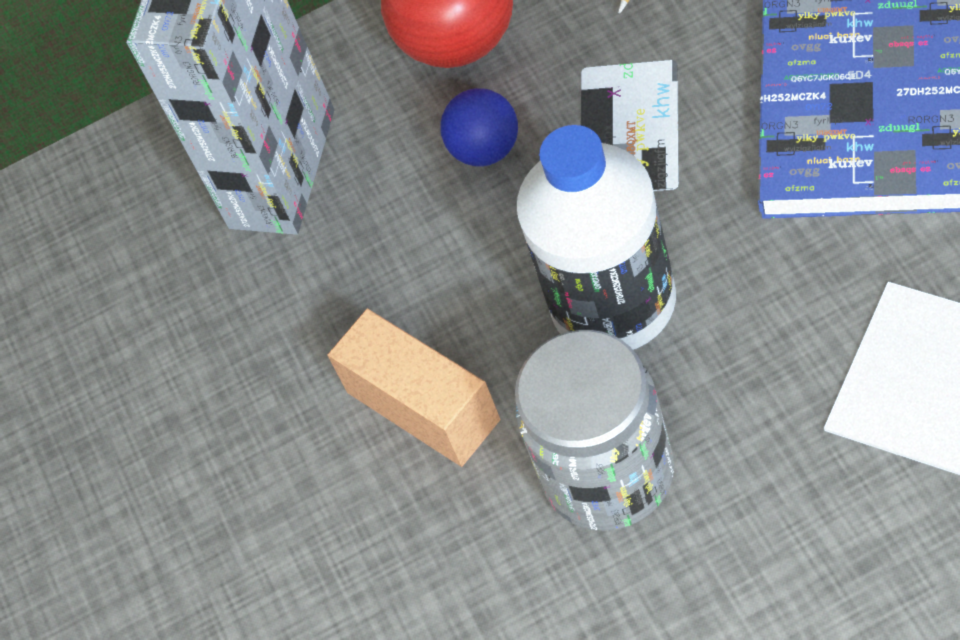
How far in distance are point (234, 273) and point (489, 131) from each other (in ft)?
0.535

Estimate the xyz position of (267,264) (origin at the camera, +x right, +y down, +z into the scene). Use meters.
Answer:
(-0.118, -0.031, 1.212)

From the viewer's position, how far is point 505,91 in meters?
1.239

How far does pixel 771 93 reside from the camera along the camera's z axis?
1.181m

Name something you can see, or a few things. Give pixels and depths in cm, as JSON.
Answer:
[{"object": "ball", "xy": [479, 127], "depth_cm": 118.2}, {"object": "box", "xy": [414, 387], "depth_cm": 110.4}]

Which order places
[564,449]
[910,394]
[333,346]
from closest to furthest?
1. [564,449]
2. [910,394]
3. [333,346]

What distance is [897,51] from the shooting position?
1179mm

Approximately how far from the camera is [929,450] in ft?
3.531

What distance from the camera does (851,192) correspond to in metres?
1.141

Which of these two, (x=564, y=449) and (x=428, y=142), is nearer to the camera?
(x=564, y=449)

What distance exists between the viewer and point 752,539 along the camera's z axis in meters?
1.074

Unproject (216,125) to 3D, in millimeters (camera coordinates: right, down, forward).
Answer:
(-136, -101, 1132)

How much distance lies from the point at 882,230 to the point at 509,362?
0.680ft

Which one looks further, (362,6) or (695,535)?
(362,6)

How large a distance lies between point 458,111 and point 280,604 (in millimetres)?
283

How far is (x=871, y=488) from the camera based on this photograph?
1.075 m

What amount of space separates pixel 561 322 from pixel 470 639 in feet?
0.565

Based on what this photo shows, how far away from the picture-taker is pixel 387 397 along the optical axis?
1112mm
